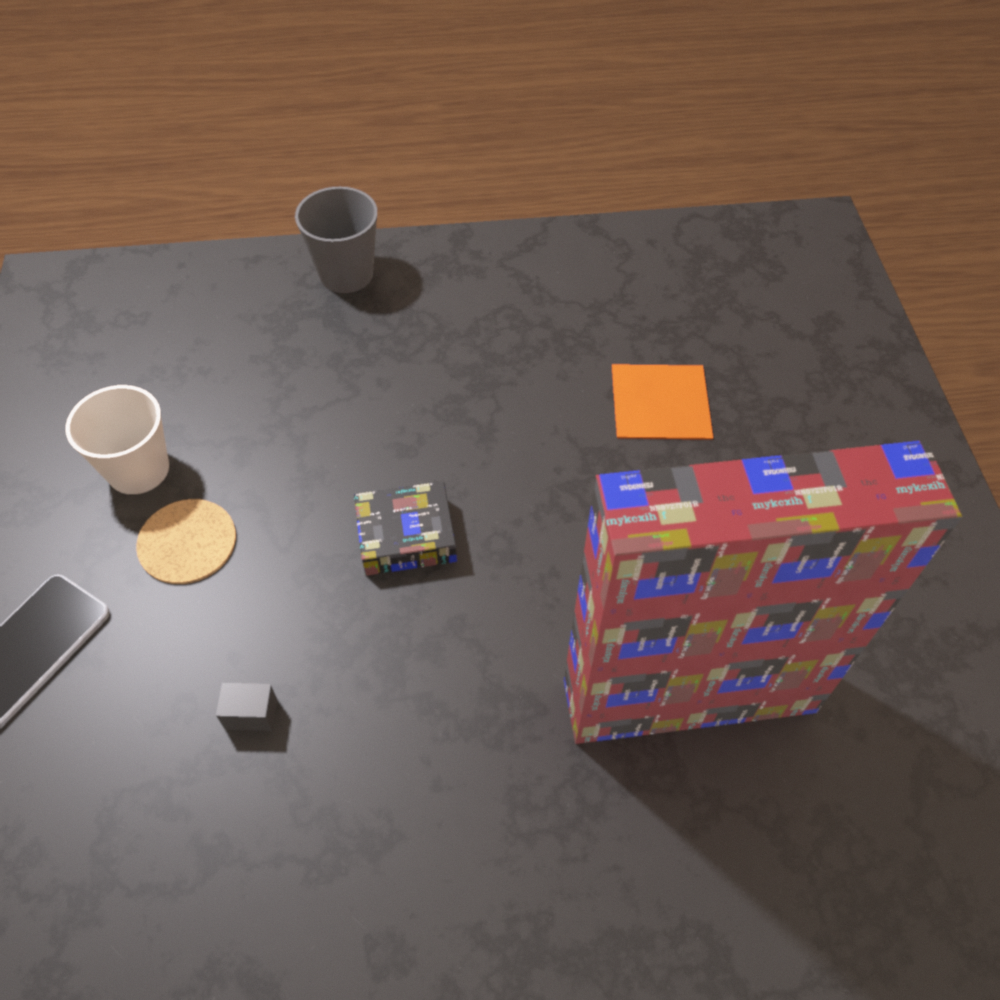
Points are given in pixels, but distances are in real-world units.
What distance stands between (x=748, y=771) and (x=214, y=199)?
1.804 meters

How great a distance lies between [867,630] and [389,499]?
0.426 meters

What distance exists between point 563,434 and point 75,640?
0.486 metres

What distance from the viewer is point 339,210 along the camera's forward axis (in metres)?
1.069

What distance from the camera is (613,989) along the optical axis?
2.287 ft

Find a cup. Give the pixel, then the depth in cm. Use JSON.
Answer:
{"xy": [339, 221], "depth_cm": 107.9}

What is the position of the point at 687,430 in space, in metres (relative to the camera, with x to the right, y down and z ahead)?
(0.188, -0.070, 0.975)

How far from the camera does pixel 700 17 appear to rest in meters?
2.549

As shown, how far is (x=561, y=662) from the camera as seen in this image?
0.838 m

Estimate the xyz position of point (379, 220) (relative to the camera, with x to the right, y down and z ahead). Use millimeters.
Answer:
(-259, -601, 2098)

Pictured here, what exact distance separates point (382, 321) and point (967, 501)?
62.0cm

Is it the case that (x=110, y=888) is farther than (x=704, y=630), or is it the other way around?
(x=110, y=888)

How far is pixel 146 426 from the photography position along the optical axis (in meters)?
0.937

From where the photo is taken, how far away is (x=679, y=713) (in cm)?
77.1

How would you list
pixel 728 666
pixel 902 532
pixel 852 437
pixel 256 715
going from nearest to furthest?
1. pixel 902 532
2. pixel 728 666
3. pixel 256 715
4. pixel 852 437

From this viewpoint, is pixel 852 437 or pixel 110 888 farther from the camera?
pixel 852 437

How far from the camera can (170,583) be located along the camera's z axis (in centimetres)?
87.7

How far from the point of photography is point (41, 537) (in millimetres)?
902

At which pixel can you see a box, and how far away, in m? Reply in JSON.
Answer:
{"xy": [405, 528], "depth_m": 0.876}
